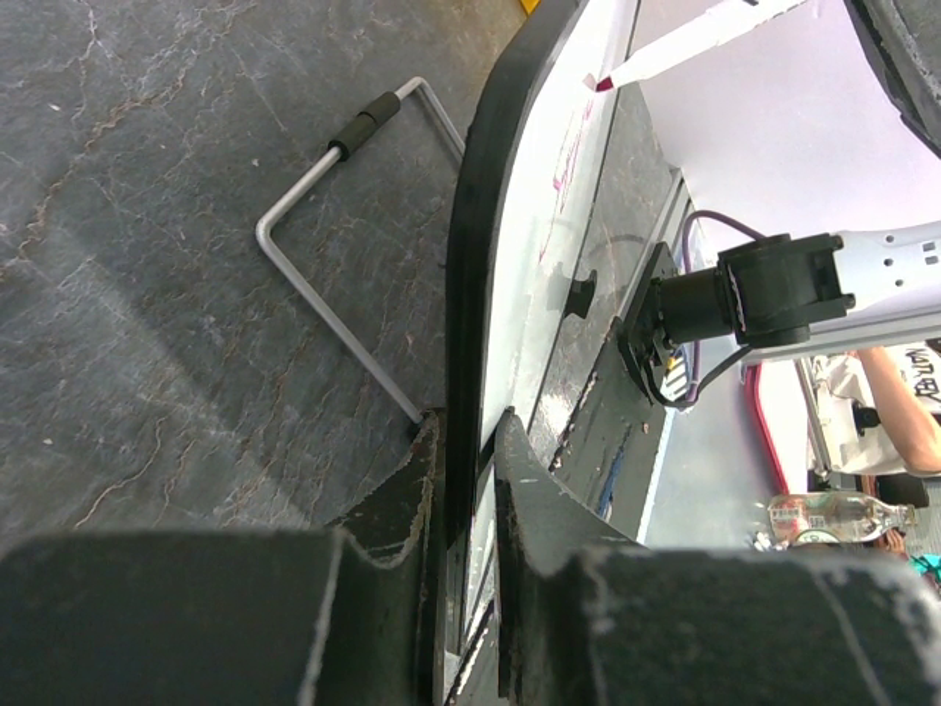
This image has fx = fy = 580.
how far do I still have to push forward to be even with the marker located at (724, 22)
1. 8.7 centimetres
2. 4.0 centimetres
1
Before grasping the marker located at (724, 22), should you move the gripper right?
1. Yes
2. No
1
